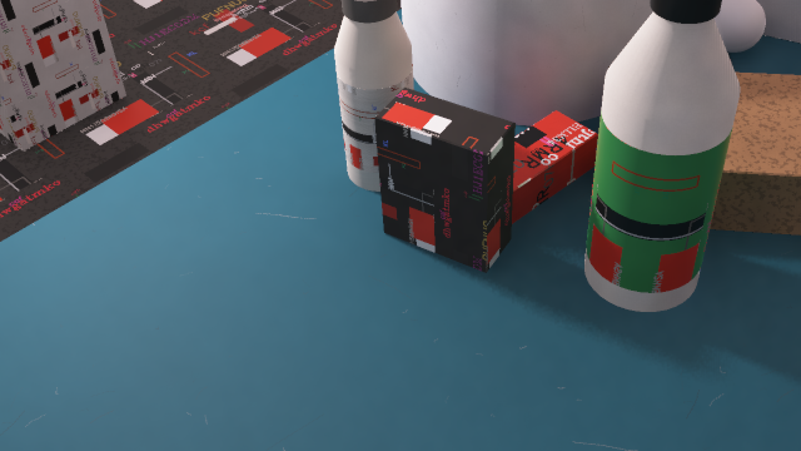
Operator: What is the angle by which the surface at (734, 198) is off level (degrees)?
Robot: 90°.
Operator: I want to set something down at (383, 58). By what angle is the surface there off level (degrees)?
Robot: 71°.
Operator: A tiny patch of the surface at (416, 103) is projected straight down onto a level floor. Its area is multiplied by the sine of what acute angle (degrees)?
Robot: 90°.
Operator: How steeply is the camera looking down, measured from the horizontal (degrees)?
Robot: 44°.
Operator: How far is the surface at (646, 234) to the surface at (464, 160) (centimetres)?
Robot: 9.7 cm.
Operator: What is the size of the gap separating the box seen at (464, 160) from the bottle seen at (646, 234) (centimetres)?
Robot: 4.3 cm.
